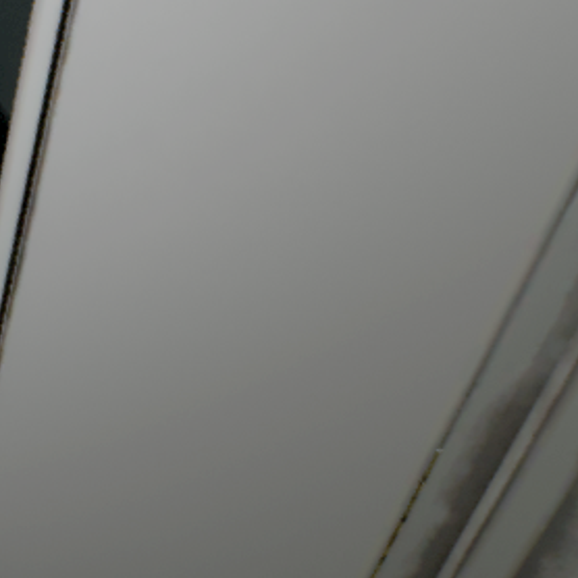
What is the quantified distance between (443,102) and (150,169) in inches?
10.7

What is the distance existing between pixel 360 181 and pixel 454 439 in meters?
0.28

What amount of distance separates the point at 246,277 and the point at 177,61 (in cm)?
21

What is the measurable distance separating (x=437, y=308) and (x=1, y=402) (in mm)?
510

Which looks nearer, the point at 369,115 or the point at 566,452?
the point at 369,115

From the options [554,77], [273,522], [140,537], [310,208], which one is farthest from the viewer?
[140,537]

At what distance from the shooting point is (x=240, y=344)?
26.2 inches

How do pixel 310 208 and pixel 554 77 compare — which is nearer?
pixel 554 77

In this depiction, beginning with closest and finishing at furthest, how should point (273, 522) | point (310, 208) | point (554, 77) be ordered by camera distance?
point (554, 77), point (310, 208), point (273, 522)

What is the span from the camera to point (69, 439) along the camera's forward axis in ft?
2.41

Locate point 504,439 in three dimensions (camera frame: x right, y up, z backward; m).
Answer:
(0.21, -0.15, -0.69)

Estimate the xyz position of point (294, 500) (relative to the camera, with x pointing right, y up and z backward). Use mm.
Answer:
(3, -218, -668)

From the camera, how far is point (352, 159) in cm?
62

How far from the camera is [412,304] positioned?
62 centimetres

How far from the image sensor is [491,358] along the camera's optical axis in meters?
0.68

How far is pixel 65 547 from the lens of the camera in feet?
2.47

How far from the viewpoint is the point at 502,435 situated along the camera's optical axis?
2.27ft

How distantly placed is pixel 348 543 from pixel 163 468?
0.21 meters

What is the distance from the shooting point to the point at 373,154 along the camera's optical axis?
0.62 meters

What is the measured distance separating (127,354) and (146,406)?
0.20 feet

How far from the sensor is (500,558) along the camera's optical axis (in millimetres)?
685

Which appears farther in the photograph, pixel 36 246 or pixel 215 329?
pixel 36 246

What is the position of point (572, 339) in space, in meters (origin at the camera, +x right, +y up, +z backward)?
(0.25, -0.05, -0.67)
